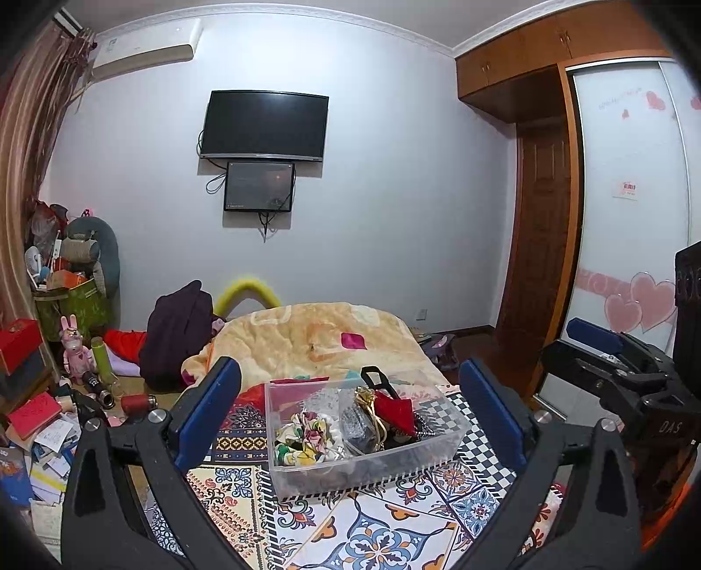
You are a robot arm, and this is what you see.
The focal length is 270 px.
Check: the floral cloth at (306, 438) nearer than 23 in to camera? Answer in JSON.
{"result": true}
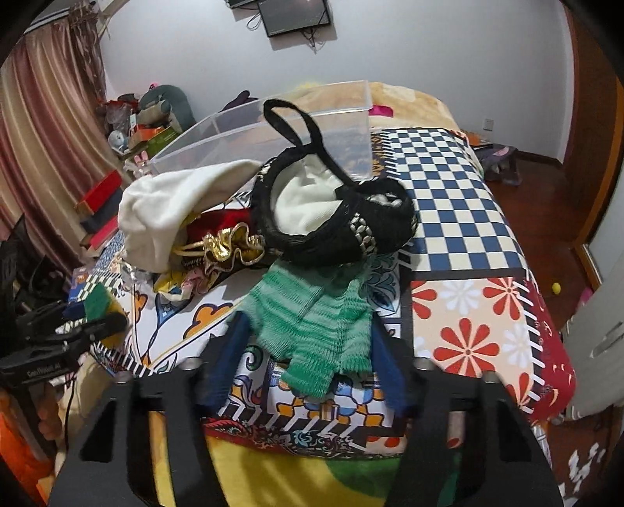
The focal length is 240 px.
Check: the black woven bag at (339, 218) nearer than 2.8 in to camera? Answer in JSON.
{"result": false}
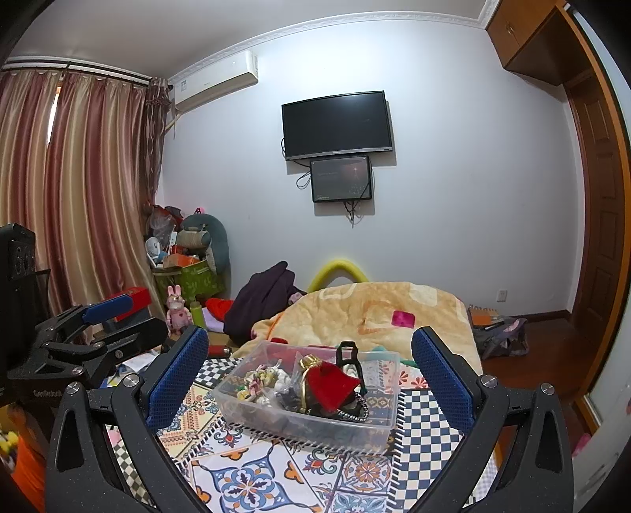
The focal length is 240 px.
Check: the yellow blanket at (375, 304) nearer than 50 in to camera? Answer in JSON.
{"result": true}
